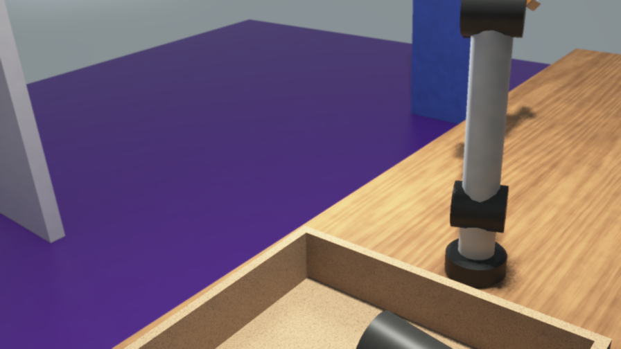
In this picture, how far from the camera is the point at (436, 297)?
about 75.9 cm
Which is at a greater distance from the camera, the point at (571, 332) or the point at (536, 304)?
the point at (536, 304)
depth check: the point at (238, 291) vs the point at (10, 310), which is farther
the point at (10, 310)
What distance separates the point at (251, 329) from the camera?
about 80.1 cm
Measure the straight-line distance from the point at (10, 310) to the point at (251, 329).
about 195.5 cm
